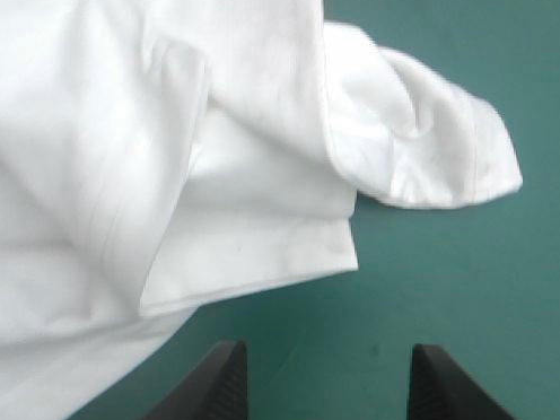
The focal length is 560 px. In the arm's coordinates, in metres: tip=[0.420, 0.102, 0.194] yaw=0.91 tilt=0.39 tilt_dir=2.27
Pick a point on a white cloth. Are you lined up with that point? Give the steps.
White cloth: at (169, 104)
Going straight down, the gripper lands at: (301, 317)
Error right in the image: about -0.050 m
Error up in the image: about 0.078 m
Image right, in the arm's axes = (cos(yaw), sin(yaw)) = (cos(0.91), sin(0.91)) = (0.614, 0.790)
Image up, in the arm's axes = (-sin(yaw), cos(yaw)) = (-0.790, 0.614)
Move = error right * image right + error up * image up = -0.050 * (0.614, 0.790) + 0.078 * (-0.790, 0.614) = (-0.092, 0.008) m
Target = tip + move = (0.420, 0.102) + (-0.092, 0.008) = (0.328, 0.110) m
Distance to move = sqrt((-0.092)^2 + 0.008^2) = 0.092 m
Lined up (within 0.02 m)? 0.092 >= 0.02, so no
